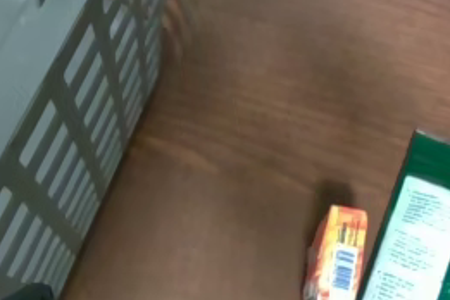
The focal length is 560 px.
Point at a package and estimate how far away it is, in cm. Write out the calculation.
Pixel: (335, 254)
Endpoints: (309, 263), (362, 271)
Size in pixels = √((362 − 309)² + (271 − 263)²) = 54 px
Actual size ≈ 3.5 cm
Distance = focal length × actual size ÷ size in pixels = 560 × 3.5 ÷ 54 = 36.3 cm
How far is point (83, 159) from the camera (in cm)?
28.7
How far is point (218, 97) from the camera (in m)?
0.46
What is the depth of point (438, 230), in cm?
41.8
